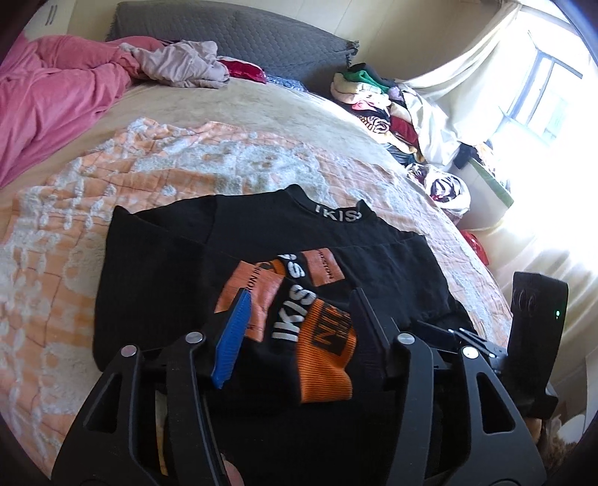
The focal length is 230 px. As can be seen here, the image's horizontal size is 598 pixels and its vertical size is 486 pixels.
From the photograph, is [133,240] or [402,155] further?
[402,155]

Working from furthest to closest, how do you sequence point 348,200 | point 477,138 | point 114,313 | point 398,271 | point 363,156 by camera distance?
point 477,138 > point 363,156 > point 348,200 > point 398,271 > point 114,313

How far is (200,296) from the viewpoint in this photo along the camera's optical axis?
16.9cm

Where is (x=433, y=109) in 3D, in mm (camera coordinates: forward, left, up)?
(1476, -1143, 1091)

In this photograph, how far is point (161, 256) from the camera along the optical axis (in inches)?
7.37

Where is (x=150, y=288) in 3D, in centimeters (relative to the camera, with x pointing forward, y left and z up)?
(15.7, 12.1, -4.1)

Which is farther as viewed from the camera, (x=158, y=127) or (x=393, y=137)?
(x=393, y=137)

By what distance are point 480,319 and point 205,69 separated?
4.058ft

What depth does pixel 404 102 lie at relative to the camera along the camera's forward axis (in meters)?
1.460

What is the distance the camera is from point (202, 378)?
0.198 feet

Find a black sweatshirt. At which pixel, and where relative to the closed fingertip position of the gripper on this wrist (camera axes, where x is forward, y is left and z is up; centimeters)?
[168, 269], offset (4.9, 11.4, 0.7)

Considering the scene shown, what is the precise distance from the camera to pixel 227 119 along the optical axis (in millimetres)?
558

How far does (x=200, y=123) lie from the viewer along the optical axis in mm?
486

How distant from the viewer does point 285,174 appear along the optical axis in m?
0.410

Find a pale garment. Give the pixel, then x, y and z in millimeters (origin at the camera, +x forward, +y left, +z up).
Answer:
[179, 67], at (658, 487, 700)

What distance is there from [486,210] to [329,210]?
1754 millimetres

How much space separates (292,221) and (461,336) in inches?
9.68

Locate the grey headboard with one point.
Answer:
(262, 37)

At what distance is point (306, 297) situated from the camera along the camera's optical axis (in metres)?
0.191

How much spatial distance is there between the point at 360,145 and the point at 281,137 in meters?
0.389

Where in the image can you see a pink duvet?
(49, 101)
